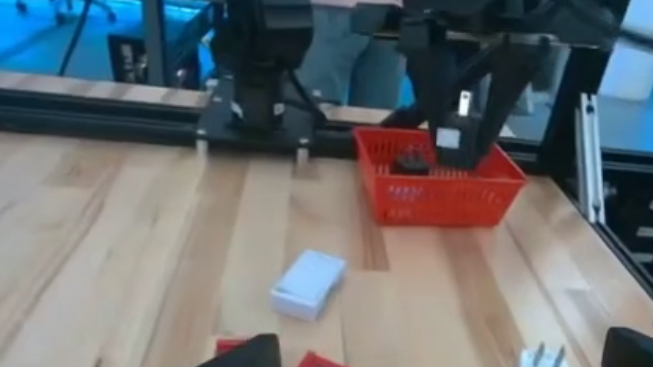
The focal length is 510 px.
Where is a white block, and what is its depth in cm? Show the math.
Pixel: (302, 289)
Edge pixels: (286, 271), (327, 296)
Apparent size = sqrt((327 - 286)**2 + (296 - 271)**2) = 48 px
Physical size ~ 3.6 cm
Distance = focal length * physical size / apparent size = 510 * 3.6 / 48 = 38.2 cm
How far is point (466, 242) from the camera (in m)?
0.478
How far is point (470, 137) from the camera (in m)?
0.377
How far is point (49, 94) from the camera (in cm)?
57.2
